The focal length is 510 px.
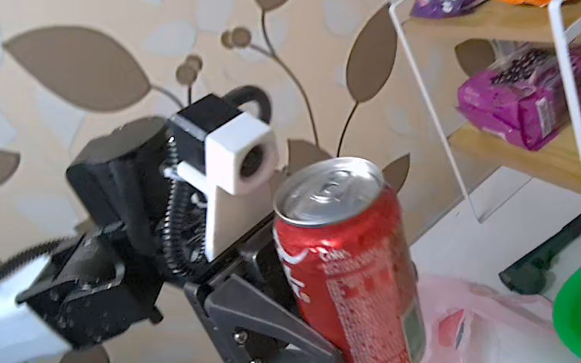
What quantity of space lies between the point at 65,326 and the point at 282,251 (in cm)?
23.2

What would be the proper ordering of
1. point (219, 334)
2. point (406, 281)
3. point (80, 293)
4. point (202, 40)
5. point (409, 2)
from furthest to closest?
point (202, 40), point (409, 2), point (80, 293), point (219, 334), point (406, 281)

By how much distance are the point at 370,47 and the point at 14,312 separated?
24.63 inches

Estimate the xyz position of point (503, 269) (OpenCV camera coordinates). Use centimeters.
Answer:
(32.0, 12.1, 70.1)

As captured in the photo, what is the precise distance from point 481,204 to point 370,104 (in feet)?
0.827

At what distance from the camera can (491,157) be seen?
2.144 feet

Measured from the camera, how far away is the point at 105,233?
0.390 meters

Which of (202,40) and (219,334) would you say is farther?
(202,40)

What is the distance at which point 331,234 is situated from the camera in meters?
0.227

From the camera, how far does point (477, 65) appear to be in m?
0.924

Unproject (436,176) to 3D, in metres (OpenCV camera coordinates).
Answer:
(0.287, -0.008, 0.947)

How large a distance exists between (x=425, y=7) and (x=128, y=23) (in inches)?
15.04

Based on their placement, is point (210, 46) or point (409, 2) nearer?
point (409, 2)

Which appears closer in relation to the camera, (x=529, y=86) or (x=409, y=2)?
(x=529, y=86)

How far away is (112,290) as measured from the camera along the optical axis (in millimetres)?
382

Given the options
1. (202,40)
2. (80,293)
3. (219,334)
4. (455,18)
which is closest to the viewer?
(219,334)

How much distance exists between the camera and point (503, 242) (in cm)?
74.2

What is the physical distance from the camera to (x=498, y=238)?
2.479ft

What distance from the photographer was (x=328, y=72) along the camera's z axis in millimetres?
835

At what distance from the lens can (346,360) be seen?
25.9 cm

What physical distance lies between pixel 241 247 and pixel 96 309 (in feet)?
0.450

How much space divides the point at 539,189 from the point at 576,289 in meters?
0.334

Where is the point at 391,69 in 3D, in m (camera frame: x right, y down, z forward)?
(0.179, -0.177, 0.869)
